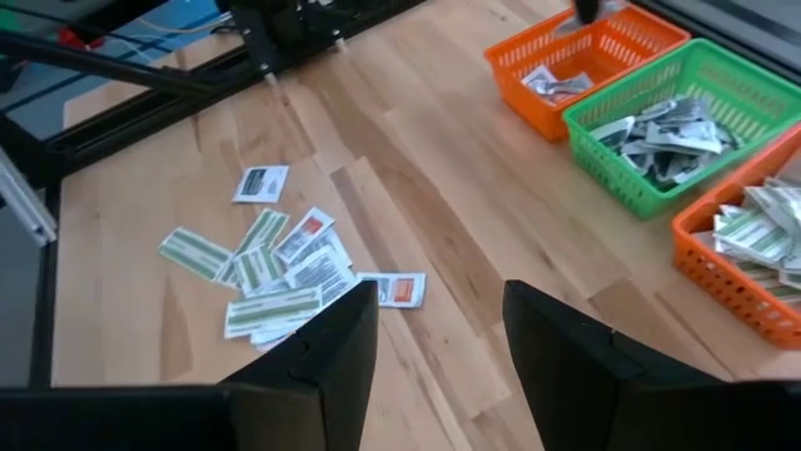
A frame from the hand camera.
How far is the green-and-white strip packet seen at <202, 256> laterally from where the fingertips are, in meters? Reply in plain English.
With respect to the gripper tips, the lateral displacement of the green-and-white strip packet seen at <202, 256> is 0.222 m to the left.
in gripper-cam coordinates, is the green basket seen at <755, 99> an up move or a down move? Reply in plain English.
In the wrist camera image, pointing straight at the green basket seen at <755, 99> requires the gripper to move up.
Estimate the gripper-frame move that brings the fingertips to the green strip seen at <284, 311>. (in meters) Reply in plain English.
Measured from the fingertips in the tool frame, the green strip seen at <284, 311> lies 0.119 m to the left, 0.139 m down and 0.210 m forward.
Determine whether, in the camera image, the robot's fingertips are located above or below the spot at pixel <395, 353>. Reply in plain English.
The robot's fingertips appear above the spot at pixel <395, 353> in the camera image.
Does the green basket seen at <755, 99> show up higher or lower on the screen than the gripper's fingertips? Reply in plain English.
The green basket seen at <755, 99> is higher in the 2D image.
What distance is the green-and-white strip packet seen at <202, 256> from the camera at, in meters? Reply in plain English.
The green-and-white strip packet seen at <202, 256> sits 0.413 m from the camera.
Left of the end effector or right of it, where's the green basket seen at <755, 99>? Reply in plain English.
Relative to my fingers, the green basket seen at <755, 99> is on my right.
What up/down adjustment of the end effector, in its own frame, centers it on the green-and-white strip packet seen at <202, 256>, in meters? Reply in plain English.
In the tool frame, the vertical correction needed to align with the green-and-white strip packet seen at <202, 256> is 0.118 m down.
